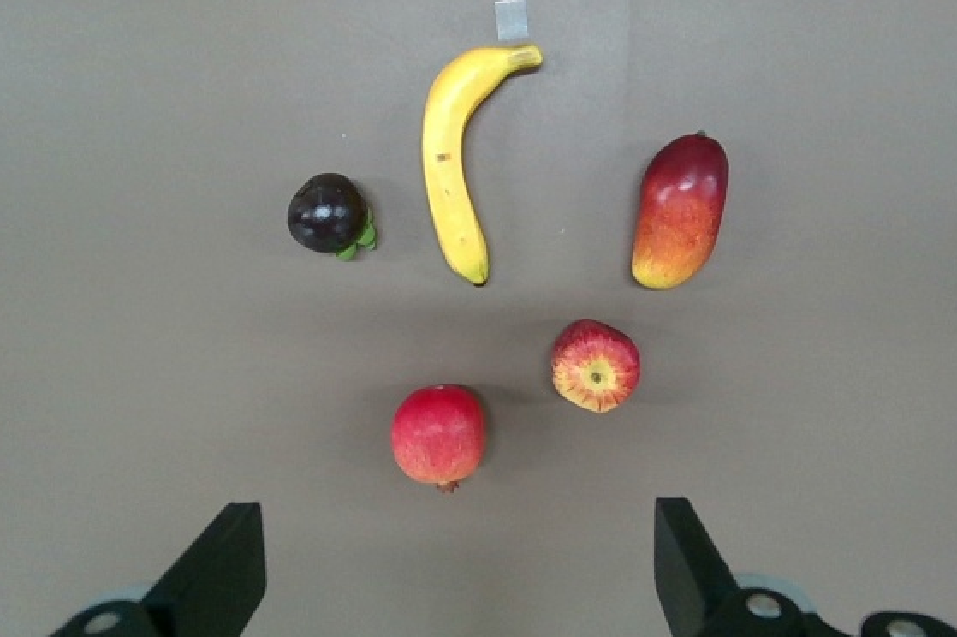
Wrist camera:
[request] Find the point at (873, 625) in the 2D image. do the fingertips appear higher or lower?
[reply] Higher.
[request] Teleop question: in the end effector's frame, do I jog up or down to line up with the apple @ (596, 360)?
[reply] Down.
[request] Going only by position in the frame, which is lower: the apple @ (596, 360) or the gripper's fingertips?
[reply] The gripper's fingertips.
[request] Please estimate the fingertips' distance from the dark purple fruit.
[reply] 37.2 centimetres.
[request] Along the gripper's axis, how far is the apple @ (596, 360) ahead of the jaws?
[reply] 34.1 centimetres.
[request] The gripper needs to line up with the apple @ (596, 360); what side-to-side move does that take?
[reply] 7.9 centimetres right.
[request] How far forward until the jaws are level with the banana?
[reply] 34.7 centimetres.
